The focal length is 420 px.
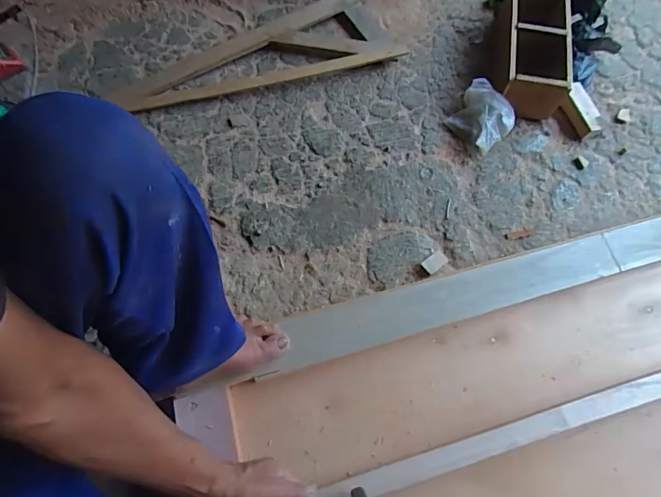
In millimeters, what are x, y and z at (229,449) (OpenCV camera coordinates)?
(-144, 285, 596)

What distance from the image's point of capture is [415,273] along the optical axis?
0.786 metres

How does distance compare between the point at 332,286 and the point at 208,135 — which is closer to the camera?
the point at 332,286

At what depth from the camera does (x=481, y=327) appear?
0.681 metres

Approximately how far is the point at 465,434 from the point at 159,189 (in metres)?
0.554

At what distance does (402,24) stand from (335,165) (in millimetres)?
419

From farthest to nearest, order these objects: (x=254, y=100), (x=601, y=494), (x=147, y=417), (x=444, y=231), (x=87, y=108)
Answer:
(x=254, y=100), (x=444, y=231), (x=601, y=494), (x=147, y=417), (x=87, y=108)

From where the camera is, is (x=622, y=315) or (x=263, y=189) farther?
(x=263, y=189)

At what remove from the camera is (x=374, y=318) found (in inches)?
25.37

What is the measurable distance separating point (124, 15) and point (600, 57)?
111.3 cm

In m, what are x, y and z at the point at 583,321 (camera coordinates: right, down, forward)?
(0.417, 0.120, 0.691)

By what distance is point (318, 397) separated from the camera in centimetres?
64.7

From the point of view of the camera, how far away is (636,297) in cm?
70.7

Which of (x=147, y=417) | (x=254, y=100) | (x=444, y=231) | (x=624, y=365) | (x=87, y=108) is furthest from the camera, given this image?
(x=254, y=100)

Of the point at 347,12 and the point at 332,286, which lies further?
the point at 347,12

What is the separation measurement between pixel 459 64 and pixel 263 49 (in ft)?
1.496

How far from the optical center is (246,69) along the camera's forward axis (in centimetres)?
94.3

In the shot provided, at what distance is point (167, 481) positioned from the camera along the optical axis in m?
0.420

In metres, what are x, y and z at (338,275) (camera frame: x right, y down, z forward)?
(0.015, 0.052, 0.791)

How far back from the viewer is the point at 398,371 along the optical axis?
2.167ft

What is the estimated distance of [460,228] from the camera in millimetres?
823

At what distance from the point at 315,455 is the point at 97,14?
1050 millimetres

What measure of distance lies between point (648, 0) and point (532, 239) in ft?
2.553
